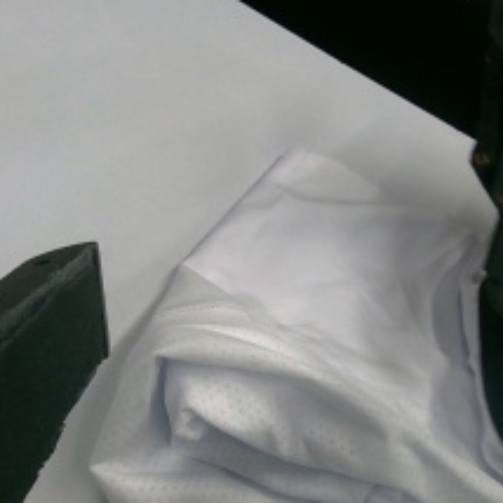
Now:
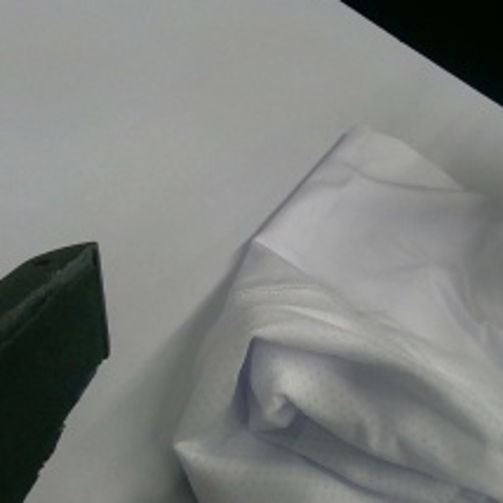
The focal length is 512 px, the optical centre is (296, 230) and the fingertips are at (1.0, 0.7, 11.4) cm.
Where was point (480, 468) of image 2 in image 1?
[386, 463]
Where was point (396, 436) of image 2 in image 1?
[304, 440]
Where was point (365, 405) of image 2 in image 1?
[273, 413]
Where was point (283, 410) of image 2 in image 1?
[193, 424]
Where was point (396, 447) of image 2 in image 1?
[305, 451]
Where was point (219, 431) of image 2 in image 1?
[139, 450]
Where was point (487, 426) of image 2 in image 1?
[388, 422]
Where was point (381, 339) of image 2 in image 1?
[294, 351]
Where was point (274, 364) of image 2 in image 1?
[182, 380]
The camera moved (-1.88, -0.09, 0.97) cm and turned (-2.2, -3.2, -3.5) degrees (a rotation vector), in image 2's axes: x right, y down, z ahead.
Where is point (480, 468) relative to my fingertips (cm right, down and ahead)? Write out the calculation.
Match in image 1: (386, 463)
Lens distortion: small
Without the rotation = (386, 463) rotated by (2.2, 3.2, 3.5) degrees = (400, 448)
Parallax in x = 400 - 480 = -80 px
Pixels from centre = 400 - 296 = 104 px
Depth = (focal length * move right - pixels from centre * move ahead) / parallax = (512 * (-1.88) - 104 * 0.97) / (-80) = (-962.56 - 100.88) / (-80) = -1063.44 / (-80) = 13.3 cm
Right of the camera = (x - centre x) * depth / focal length = (480 - 296) * 13.3 / 512 = 4.8 cm
Down from the camera = (y - centre y) * depth / focal length = (468 - 230) * 13.3 / 512 = 6.2 cm
From the fingertips = (right, down, depth) - fingertips = (4.8, 6.2, 13.3) - (1.0, 0.7, 11.4) = (3.8, 5.5, 1.9) cm
Would closing now pinch that exact spot? no
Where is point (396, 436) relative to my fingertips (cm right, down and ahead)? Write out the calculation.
Match in image 1: (304, 440)
Lens distortion: small
Without the rotation = (304, 440) rotated by (2.2, 3.2, 3.5) degrees = (320, 419)
Parallax in x = 320 - 396 = -76 px
Pixels from centre = 320 - 296 = 24 px
Depth = (focal length * move right - pixels from centre * move ahead) / parallax = (512 * (-1.88) - 24 * 0.97) / (-76) = (-962.56 - 23.28) / (-76) = -985.84 / (-76) = 13.0 cm
Right of the camera = (x - centre x) * depth / focal length = (396 - 296) * 13.0 / 512 = 2.5 cm
Down from the camera = (y - centre y) * depth / focal length = (436 - 230) * 13.0 / 512 = 5.2 cm
From the fingertips = (right, down, depth) - fingertips = (2.5, 5.2, 13.0) - (1.0, 0.7, 11.4) = (1.5, 4.5, 1.6) cm
Would closing now pinch that exact spot? no
